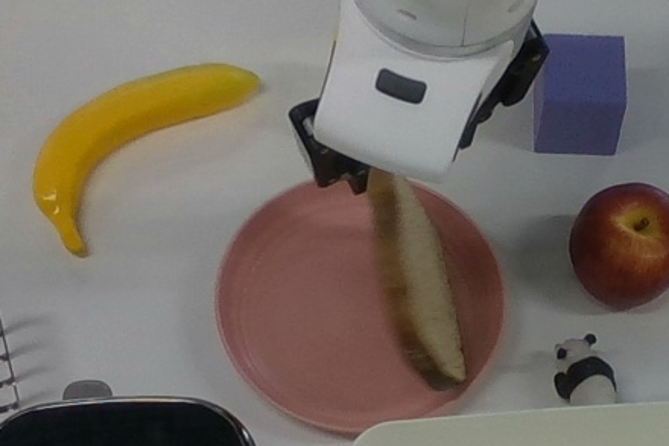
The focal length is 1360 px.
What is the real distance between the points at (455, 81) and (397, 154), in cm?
4.0
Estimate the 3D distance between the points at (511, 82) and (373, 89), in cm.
17.5
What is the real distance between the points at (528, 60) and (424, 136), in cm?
15.3
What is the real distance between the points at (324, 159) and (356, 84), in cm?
13.2
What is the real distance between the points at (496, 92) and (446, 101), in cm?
18.1
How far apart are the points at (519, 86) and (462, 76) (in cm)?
16.8
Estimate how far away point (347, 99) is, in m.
0.58
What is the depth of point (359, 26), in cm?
58.3
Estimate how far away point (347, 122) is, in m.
0.59
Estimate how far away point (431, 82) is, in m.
0.58
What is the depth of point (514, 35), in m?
0.60
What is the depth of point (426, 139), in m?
0.59
